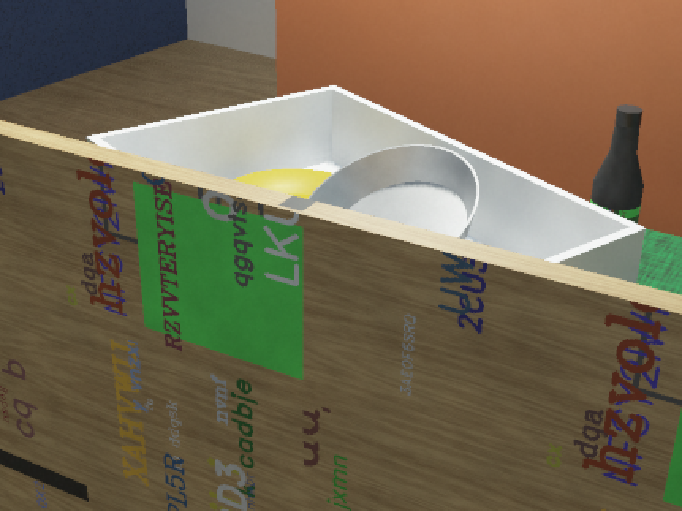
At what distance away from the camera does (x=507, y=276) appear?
1.851 ft

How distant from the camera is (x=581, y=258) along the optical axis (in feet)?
3.638

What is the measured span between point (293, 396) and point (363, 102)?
90.0cm

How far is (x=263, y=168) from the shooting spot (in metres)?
1.553

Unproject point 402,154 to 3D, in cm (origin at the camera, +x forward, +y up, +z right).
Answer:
(135.1, 13.2, 8.0)

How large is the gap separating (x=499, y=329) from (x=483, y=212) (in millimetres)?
797

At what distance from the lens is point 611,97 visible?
1.571m

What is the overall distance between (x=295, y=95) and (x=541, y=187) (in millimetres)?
446

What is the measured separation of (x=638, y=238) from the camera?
1.161 meters

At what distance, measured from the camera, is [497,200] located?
1.336 m

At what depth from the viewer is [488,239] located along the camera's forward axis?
4.502ft

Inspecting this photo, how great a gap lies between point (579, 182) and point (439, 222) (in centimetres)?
46.0

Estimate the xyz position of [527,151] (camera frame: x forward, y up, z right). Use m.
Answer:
(1.678, 0.170, 0.304)

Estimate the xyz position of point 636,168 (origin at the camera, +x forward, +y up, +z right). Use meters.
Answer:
(1.206, 0.103, 0.348)

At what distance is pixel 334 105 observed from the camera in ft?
5.185

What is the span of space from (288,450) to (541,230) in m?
0.665

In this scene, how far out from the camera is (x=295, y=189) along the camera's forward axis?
1510 mm
